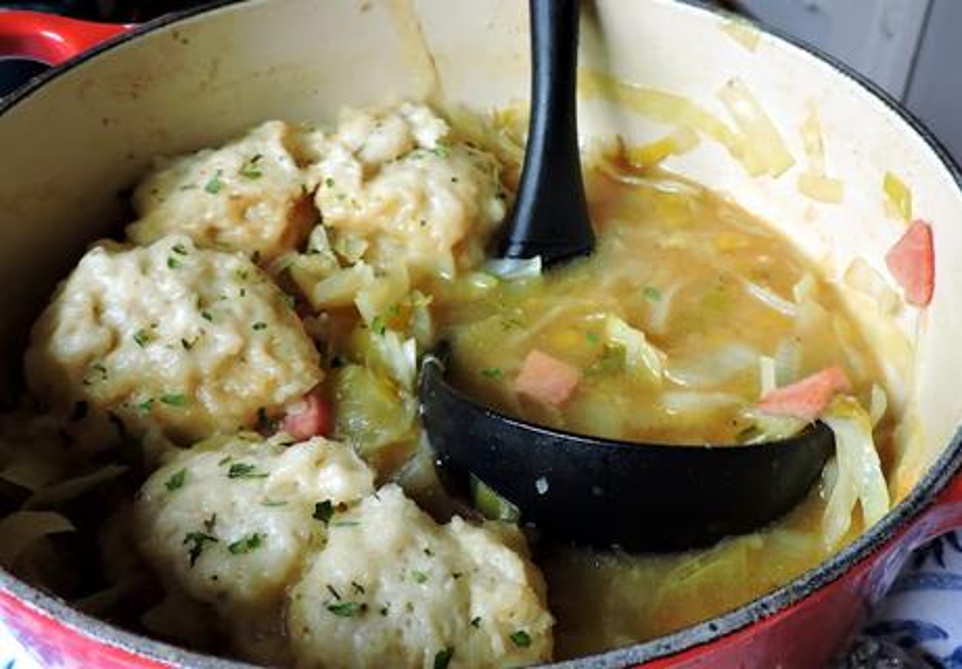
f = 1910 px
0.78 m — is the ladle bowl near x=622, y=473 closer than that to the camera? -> yes
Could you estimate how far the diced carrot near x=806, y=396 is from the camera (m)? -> around 0.456 m
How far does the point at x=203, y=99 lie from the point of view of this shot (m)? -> around 0.499 m
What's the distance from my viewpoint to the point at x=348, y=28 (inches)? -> around 20.0 in
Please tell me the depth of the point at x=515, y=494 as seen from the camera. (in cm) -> around 42.6 cm
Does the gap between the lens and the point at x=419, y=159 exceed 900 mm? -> no
